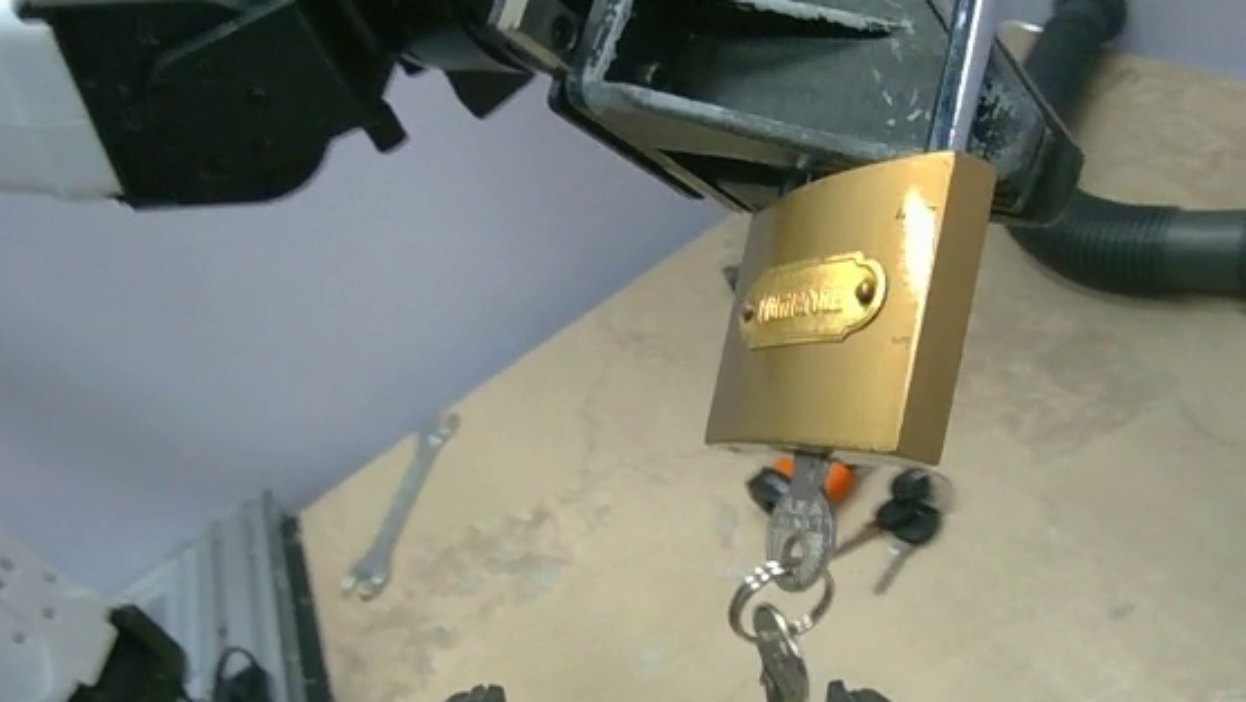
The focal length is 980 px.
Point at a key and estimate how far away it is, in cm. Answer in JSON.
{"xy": [805, 512], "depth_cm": 16.3}
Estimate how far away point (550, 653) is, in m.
0.551
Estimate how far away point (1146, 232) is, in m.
0.512
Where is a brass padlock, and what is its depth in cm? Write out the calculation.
Pixel: (839, 373)
Edge pixels: (822, 452), (880, 162)
Size in the image = √((880 - 822)² + (452 - 162)²) = 296 px
Physical size ≈ 4.6 cm
Depth = focal length × physical size / size in the image = 980 × 4.6 / 296 = 15.2 cm
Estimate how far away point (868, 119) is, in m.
0.162
